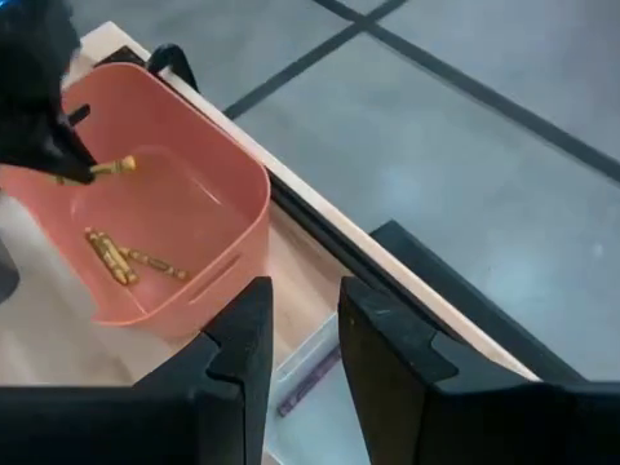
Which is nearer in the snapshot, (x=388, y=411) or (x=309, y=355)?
(x=388, y=411)

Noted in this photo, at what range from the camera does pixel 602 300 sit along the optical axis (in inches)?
49.09

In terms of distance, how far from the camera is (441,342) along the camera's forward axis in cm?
7.3

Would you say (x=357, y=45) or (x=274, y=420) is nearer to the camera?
(x=274, y=420)

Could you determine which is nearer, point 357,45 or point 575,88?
point 575,88

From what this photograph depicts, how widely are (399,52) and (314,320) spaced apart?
165.4cm

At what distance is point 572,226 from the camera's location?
1.362m

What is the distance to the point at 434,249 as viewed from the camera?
52.87 inches

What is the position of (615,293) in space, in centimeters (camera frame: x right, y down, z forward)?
(86.1, 17.4, 125.6)

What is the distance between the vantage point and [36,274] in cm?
45.3

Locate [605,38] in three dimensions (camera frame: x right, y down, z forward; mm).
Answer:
(1158, -766, 1736)

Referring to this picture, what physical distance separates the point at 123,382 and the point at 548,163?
1514 millimetres

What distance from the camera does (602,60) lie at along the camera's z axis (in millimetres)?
1682

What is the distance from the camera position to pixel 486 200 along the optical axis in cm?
142.1

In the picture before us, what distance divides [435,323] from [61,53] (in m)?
0.363

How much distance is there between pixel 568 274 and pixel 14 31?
4.692ft

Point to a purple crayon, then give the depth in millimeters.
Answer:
(313, 376), 376 millimeters

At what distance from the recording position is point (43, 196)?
0.438m
